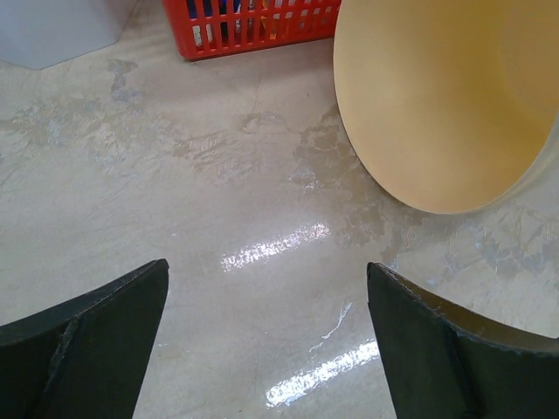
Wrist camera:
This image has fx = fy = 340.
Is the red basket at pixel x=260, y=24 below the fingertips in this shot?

No.

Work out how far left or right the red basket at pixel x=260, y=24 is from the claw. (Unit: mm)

The left-right offset of the red basket with respect to the end effector is 16 mm left.

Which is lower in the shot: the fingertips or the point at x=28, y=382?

The point at x=28, y=382 is lower in the shot.

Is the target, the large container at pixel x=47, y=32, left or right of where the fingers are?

The large container at pixel x=47, y=32 is positioned to the gripper's left.

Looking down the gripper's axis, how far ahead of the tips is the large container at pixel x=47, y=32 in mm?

The axial distance from the jaws to the large container at pixel x=47, y=32 is 276 mm.

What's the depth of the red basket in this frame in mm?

The camera's distance to the red basket comes out to 372 mm.

